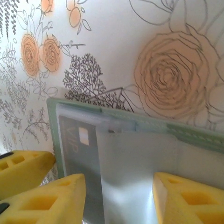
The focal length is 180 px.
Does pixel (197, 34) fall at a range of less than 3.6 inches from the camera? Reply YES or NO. YES
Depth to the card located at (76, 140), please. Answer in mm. Somewhere near 129 millimeters.
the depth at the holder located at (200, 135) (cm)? Roughly 7.6 centimeters from the viewpoint.
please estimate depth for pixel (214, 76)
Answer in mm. Around 69 millimeters.
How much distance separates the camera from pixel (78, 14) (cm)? The camera is 11.7 centimeters from pixel (78, 14).
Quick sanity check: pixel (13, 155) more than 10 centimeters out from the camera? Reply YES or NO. YES
